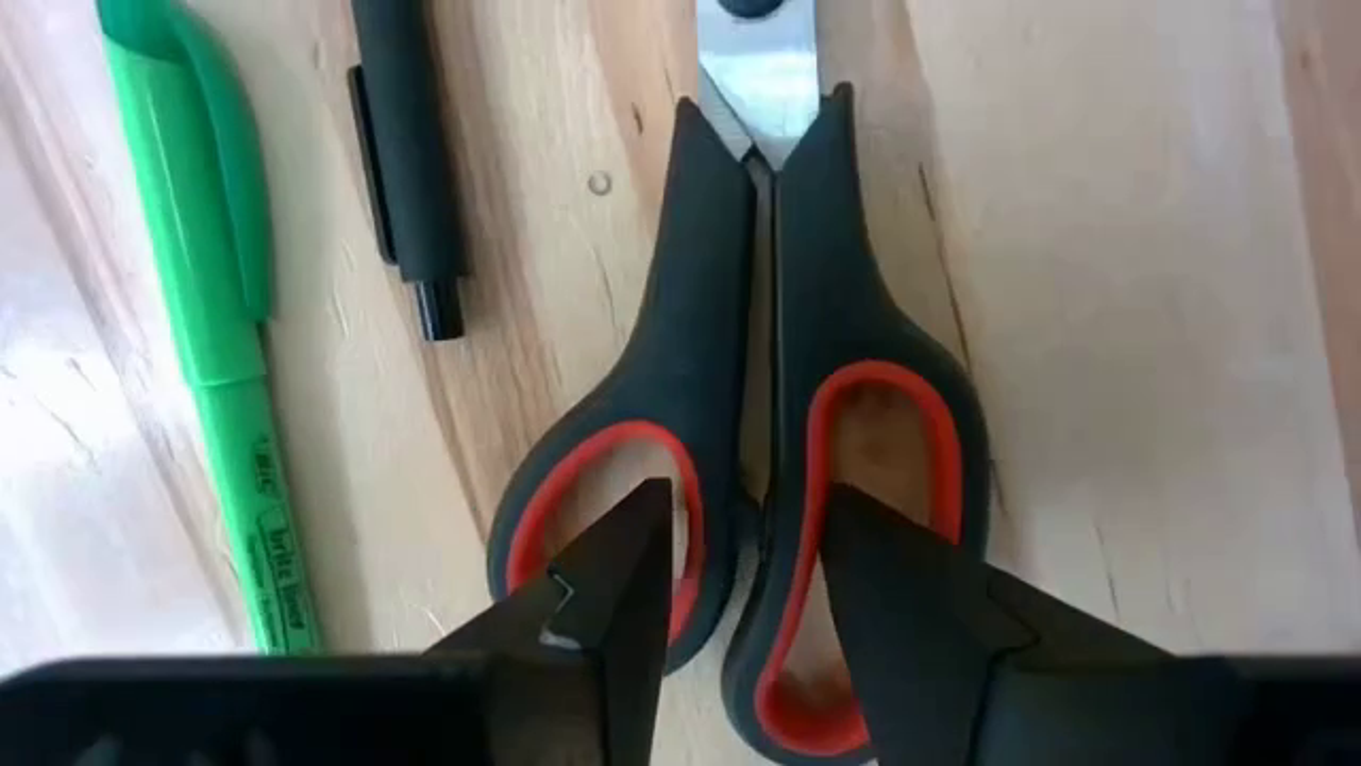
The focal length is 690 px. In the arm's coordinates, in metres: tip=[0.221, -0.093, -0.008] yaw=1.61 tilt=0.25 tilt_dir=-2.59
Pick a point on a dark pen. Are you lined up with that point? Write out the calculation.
Dark pen: pixel (405, 171)
Where the gripper would land: (749, 509)
Offset right in the picture ≈ -0.049 m
Offset up in the picture ≈ 0.051 m
Picture right, in the arm's axes = (cos(yaw), sin(yaw)) = (cos(1.61), sin(1.61)) = (-0.039, 0.999)
Picture up, in the arm's axes = (-sin(yaw), cos(yaw)) = (-0.999, -0.039)
Move = offset right × picture right + offset up × picture up = -0.049 × (-0.039, 0.999) + 0.051 × (-0.999, -0.039) = (-0.049, -0.051) m
Goal = tip + move = (0.221, -0.093) + (-0.049, -0.051) = (0.172, -0.144) m
Distance to move = √((-0.049)² + (-0.051)²) = 0.071 m
Lined up (within 0.02 m)? 0.071 ≥ 0.02, so no
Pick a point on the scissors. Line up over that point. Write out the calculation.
Scissors: pixel (777, 384)
Where the gripper would land: (749, 509)
Offset right in the picture ≈ 0.004 m
Offset up in the picture ≈ 0.021 m
Picture right, in the arm's axes = (cos(yaw), sin(yaw)) = (cos(1.61), sin(1.61)) = (-0.039, 0.999)
Picture up, in the arm's axes = (-sin(yaw), cos(yaw)) = (-0.999, -0.039)
Move = offset right × picture right + offset up × picture up = 0.004 × (-0.039, 0.999) + 0.021 × (-0.999, -0.039) = (-0.021, 0.003) m
Goal = tip + move = (0.221, -0.093) + (-0.021, 0.003) = (0.200, -0.090) m
Distance to move = √((-0.021)² + 0.003²) = 0.021 m
Lined up to begin with (within 0.02 m)? 0.021 ≥ 0.02, so no
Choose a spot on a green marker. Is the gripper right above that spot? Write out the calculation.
Green marker: pixel (203, 318)
Where the gripper would land: (749, 509)
Offset right in the picture ≈ -0.083 m
Offset up in the picture ≈ 0.030 m
Picture right, in the arm's axes = (cos(yaw), sin(yaw)) = (cos(1.61), sin(1.61)) = (-0.039, 0.999)
Picture up, in the arm's axes = (-sin(yaw), cos(yaw)) = (-0.999, -0.039)
Move = offset right × picture right + offset up × picture up = -0.083 × (-0.039, 0.999) + 0.030 × (-0.999, -0.039) = (-0.027, -0.084) m
Goal = tip + move = (0.221, -0.093) + (-0.027, -0.084) = (0.194, -0.177) m
Distance to move = √((-0.027)² + (-0.084)²) = 0.088 m
Lined up (within 0.02 m)? 0.088 ≥ 0.02, so no
